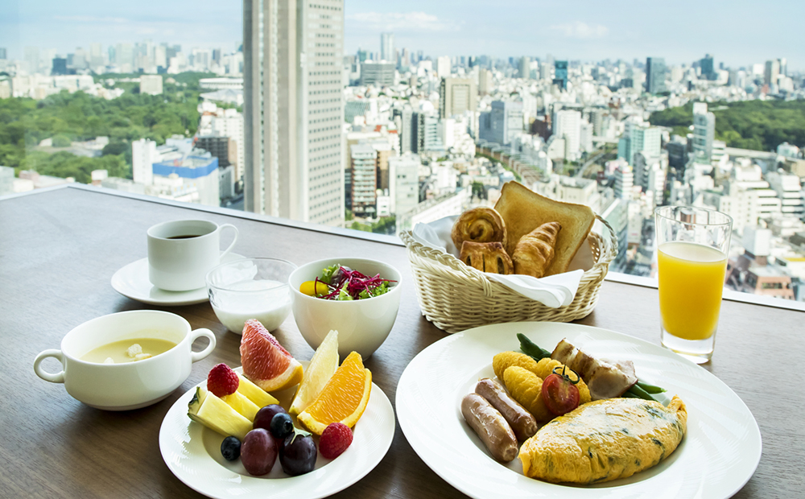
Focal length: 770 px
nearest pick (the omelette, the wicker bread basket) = the omelette
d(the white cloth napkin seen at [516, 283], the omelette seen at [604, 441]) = 8.5 inches
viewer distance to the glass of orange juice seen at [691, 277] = 30.4 inches
